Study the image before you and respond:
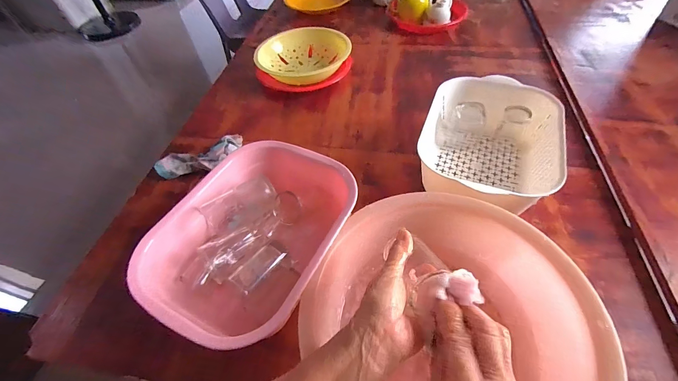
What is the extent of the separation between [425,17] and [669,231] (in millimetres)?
817

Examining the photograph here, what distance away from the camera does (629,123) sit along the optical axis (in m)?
0.62

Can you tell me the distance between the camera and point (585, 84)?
0.72m

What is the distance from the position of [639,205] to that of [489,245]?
285 millimetres

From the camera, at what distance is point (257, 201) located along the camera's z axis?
1.690ft

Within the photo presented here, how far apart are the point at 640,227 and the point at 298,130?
651 millimetres

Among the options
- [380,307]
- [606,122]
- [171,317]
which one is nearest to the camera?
[380,307]

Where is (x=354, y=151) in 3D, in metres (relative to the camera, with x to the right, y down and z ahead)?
(0.035, -0.084, 0.666)

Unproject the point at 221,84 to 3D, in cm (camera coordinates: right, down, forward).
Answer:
(-34.2, -30.7, 89.0)

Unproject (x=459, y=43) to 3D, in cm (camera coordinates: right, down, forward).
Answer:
(36.6, -44.4, 92.9)

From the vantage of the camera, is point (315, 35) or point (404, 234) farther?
point (315, 35)

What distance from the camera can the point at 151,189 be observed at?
0.64 m

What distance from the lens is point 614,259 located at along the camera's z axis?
472mm

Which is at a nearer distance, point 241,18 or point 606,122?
point 606,122

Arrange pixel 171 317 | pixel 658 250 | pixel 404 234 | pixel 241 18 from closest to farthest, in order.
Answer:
pixel 404 234
pixel 171 317
pixel 658 250
pixel 241 18

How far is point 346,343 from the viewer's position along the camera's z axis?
264 millimetres

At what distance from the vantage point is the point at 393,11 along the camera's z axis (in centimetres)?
101.7

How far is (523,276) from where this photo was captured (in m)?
0.42

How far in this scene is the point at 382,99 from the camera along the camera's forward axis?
2.540 feet

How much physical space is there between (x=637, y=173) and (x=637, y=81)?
0.33m

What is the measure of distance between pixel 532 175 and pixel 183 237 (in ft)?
2.02

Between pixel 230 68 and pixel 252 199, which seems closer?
pixel 252 199

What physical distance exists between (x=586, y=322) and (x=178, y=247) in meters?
0.53
